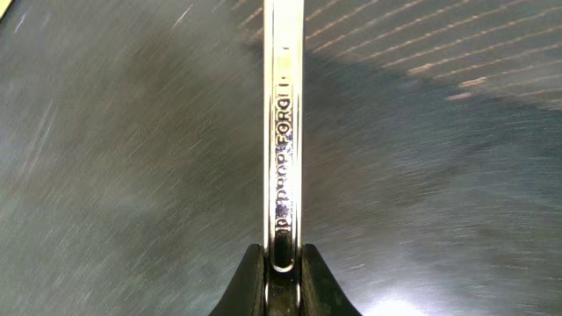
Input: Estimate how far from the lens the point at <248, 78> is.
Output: 34.1 centimeters.
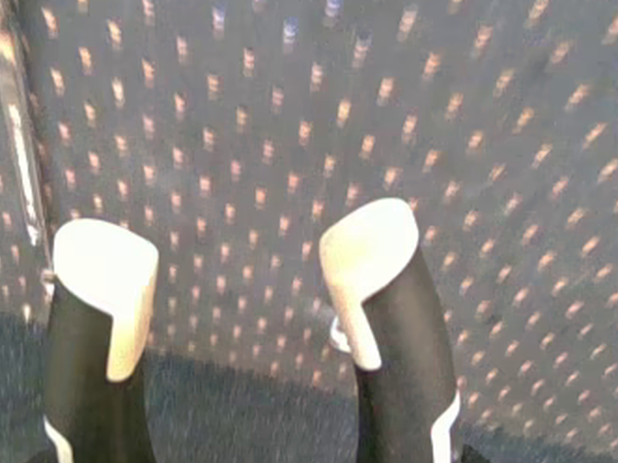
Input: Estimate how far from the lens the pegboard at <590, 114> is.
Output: 23.1 centimeters.
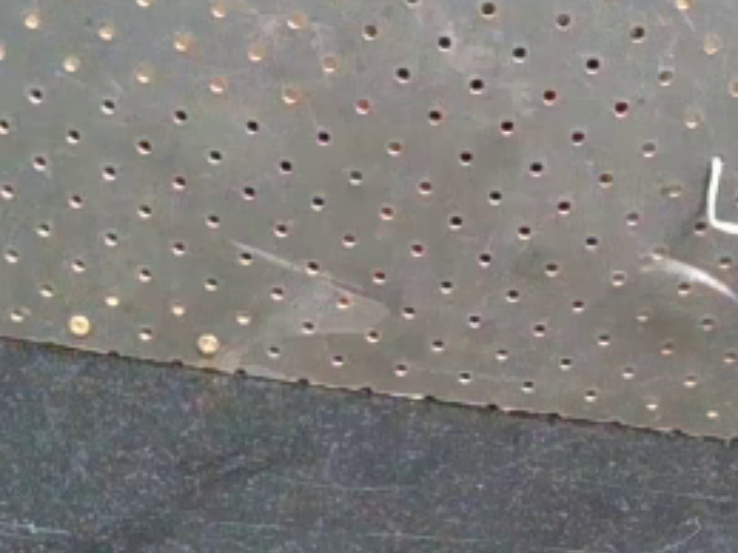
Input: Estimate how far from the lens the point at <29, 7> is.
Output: 33.6 centimeters.
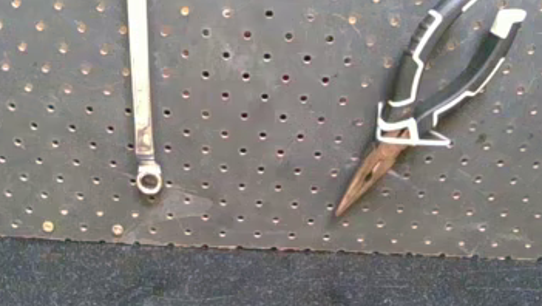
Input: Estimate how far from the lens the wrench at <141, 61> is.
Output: 31.4 centimeters.
